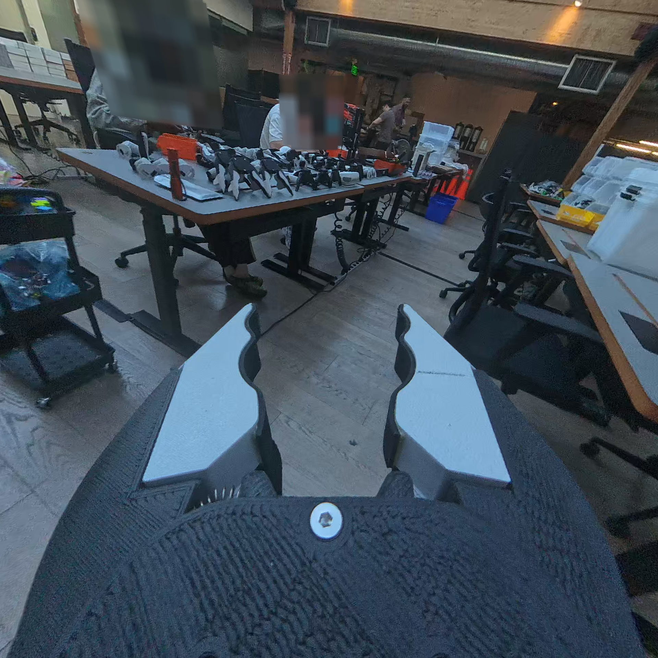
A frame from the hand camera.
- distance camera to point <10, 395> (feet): 3.4
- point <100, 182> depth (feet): 9.2
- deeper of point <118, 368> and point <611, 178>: point <611, 178>
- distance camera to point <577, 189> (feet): 9.4
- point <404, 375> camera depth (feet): 0.3
